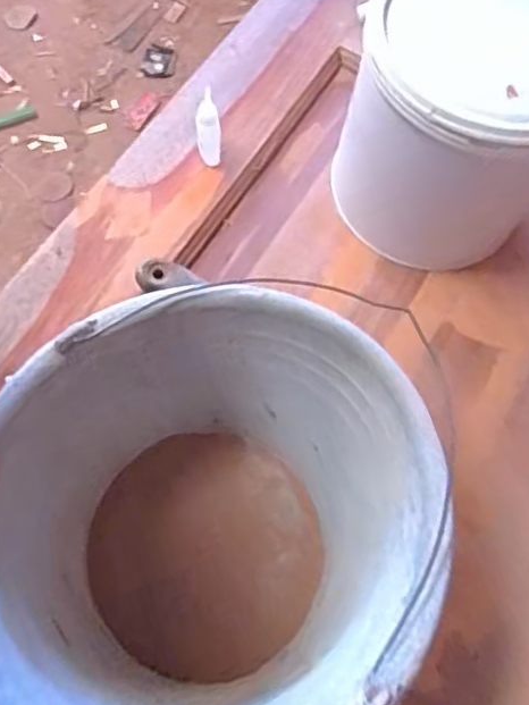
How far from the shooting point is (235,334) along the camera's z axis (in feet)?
1.341

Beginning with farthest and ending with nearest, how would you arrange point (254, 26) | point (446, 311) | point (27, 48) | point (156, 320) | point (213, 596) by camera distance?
point (27, 48)
point (254, 26)
point (446, 311)
point (213, 596)
point (156, 320)

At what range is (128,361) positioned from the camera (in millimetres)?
405

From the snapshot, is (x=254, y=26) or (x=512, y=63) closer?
(x=512, y=63)

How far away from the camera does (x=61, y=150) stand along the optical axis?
1641mm

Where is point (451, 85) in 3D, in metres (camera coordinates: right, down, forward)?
(0.119, -0.171, 0.398)

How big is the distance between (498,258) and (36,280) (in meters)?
0.395

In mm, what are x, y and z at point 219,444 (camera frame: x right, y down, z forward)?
(-33, 64, 498)

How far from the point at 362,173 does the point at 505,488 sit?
275mm

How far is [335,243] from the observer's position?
1.904 ft

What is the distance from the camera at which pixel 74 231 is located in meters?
0.552

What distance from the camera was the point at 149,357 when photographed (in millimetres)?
408

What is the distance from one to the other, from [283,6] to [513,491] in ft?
1.666

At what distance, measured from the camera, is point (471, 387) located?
54.4cm

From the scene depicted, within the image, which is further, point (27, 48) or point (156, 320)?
point (27, 48)

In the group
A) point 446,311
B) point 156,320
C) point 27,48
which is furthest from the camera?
point 27,48

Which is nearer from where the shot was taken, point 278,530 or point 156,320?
point 156,320

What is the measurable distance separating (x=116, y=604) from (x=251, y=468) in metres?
0.124

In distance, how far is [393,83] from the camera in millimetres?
407

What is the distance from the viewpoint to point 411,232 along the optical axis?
0.561 m

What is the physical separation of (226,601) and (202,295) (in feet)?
0.701

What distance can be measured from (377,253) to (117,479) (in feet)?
0.936

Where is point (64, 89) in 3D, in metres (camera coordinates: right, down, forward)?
(-0.543, -0.718, 1.706)
